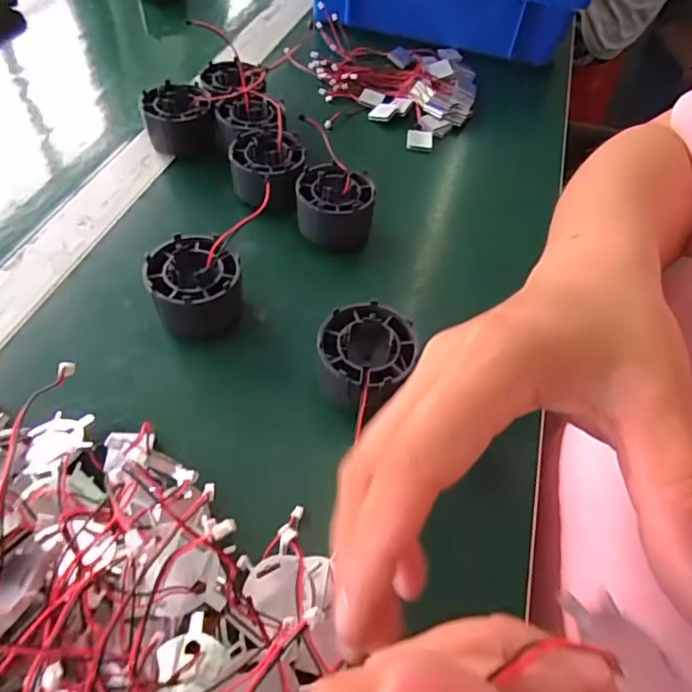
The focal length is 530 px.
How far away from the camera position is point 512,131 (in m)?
0.566

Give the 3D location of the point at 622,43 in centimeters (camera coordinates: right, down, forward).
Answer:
(60.3, -66.3, 111.7)

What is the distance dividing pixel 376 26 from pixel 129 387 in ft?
1.526

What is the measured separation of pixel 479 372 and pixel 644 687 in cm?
8.0

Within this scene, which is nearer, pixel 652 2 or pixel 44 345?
pixel 44 345

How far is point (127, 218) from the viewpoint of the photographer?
0.364 metres

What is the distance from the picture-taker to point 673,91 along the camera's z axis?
2.056 m

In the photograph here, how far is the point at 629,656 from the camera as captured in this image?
0.434ft

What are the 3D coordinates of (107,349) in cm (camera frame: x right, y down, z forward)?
(-13.6, 0.1, 30.6)

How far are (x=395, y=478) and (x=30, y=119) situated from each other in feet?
9.160

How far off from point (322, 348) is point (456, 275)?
0.464 meters

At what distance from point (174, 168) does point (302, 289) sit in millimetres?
152

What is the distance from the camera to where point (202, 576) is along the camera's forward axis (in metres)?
0.206

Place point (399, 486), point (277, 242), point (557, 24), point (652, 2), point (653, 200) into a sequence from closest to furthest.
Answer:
point (399, 486), point (653, 200), point (277, 242), point (557, 24), point (652, 2)

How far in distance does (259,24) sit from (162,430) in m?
0.483

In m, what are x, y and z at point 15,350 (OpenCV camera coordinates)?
(-0.184, 0.002, 0.300)

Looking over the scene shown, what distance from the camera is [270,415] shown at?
288mm

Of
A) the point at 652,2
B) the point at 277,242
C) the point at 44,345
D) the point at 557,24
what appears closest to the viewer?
the point at 44,345

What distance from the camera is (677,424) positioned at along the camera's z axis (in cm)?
13.3

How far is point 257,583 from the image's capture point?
23.2 centimetres

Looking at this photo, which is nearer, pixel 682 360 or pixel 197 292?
pixel 682 360

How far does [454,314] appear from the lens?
2.367 ft

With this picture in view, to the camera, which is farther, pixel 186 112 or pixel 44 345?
pixel 186 112
